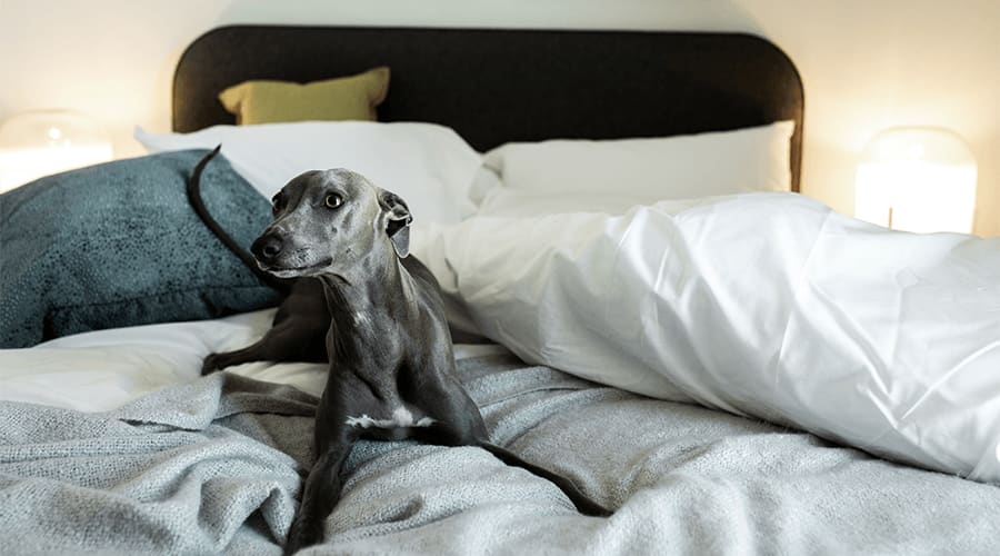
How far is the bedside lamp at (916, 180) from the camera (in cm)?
277.1
